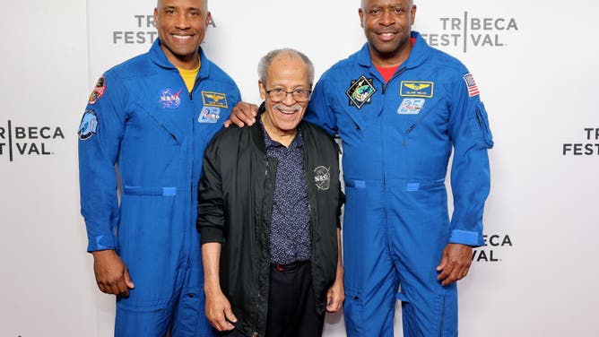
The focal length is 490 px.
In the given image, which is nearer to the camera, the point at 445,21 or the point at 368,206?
the point at 368,206

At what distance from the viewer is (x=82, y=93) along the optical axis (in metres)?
2.46

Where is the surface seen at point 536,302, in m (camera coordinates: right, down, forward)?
(1.29, 0.73, 2.65)

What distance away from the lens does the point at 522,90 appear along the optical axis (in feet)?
8.30

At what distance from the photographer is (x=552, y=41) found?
2.52 meters

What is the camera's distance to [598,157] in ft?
8.50

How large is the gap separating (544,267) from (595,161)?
2.06 feet

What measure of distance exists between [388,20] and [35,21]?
1.77 meters

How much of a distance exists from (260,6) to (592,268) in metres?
2.26

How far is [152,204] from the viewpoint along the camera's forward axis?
181 cm

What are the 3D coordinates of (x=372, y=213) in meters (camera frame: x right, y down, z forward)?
(0.28, 0.17, 1.87)

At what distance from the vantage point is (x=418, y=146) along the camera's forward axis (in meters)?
1.85

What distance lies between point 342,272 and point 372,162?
441 mm

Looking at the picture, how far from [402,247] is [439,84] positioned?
25.2 inches

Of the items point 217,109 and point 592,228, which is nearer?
point 217,109

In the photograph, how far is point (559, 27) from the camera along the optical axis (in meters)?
2.52

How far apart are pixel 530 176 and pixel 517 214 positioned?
0.71 ft

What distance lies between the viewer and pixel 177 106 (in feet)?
6.04

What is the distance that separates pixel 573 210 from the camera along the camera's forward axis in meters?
2.61

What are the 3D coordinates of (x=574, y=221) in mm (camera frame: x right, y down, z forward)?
(1478, 287, 2615)
